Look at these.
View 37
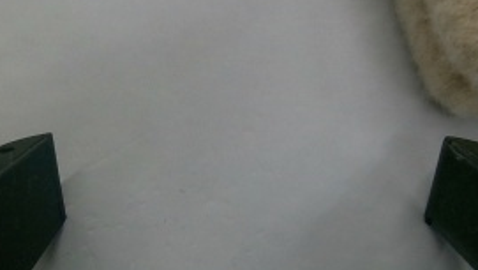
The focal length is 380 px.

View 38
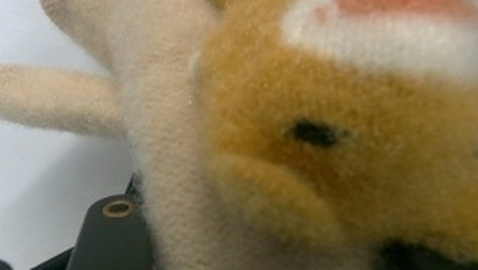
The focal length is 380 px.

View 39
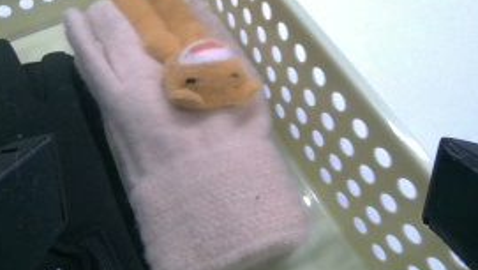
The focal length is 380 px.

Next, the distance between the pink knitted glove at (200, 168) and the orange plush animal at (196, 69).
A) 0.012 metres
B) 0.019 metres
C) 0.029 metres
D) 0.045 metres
D
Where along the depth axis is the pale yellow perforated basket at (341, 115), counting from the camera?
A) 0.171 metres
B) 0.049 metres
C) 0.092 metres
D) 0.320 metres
A
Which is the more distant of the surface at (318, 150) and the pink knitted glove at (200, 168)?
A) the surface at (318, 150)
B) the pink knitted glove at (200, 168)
A
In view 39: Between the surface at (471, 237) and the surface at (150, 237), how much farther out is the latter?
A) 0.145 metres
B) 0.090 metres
B
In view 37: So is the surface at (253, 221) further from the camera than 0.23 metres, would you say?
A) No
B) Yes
A
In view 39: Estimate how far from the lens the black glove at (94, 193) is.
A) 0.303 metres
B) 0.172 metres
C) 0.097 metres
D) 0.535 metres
B
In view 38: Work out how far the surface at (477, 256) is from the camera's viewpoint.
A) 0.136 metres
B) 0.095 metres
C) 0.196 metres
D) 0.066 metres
D
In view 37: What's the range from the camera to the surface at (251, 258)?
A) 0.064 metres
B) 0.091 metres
B
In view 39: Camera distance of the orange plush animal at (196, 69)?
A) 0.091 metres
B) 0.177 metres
B
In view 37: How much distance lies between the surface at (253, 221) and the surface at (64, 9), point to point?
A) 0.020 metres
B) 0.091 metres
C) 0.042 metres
B
